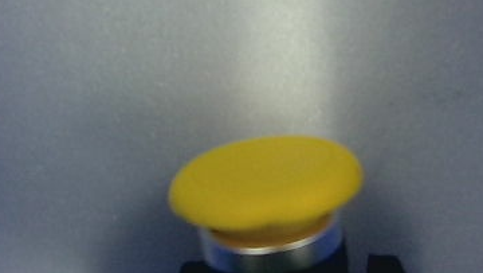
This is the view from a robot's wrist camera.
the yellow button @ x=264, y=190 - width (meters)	0.04
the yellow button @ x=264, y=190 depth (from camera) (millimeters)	127
